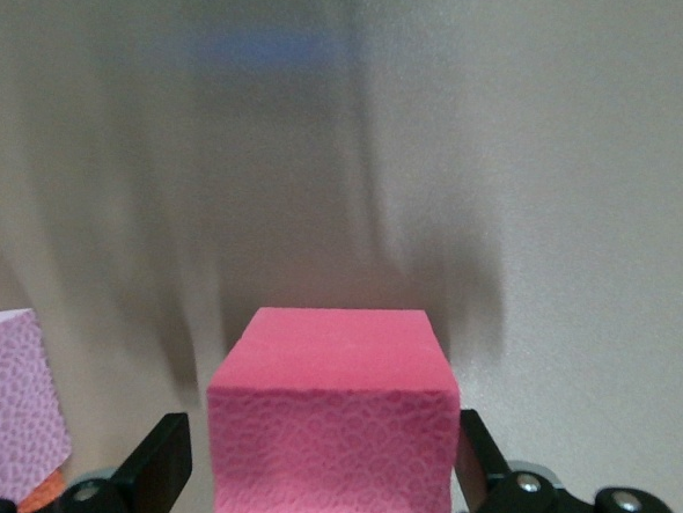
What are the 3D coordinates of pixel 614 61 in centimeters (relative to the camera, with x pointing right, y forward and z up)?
(8.9, 14.3, 6.4)

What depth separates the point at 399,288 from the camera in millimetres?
160

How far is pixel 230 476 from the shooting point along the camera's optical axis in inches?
4.35

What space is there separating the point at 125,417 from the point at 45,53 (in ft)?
0.436

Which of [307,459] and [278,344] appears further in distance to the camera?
[278,344]

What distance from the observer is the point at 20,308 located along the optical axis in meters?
0.167

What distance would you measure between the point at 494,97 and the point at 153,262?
13.1 cm

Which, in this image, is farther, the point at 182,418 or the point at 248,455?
the point at 182,418

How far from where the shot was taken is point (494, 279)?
0.516ft

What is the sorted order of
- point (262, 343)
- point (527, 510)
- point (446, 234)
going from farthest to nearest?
point (446, 234) > point (262, 343) > point (527, 510)

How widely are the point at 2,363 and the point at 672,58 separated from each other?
0.242 m

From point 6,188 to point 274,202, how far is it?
0.312 ft

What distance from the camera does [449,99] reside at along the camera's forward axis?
0.483 ft

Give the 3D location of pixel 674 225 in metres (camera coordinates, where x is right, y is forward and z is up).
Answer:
(0.116, 0.151, 0.011)

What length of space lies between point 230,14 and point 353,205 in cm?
7.4

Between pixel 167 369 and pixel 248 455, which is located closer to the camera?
pixel 248 455

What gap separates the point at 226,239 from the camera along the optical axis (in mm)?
159

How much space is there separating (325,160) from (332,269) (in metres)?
0.038

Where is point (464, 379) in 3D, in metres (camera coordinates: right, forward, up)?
(0.046, 0.165, -0.045)

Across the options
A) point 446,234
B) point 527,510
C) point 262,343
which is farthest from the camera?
point 446,234

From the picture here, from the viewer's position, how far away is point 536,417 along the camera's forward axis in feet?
0.545

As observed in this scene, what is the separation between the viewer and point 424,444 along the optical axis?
107 millimetres

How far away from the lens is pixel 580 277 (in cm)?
15.6
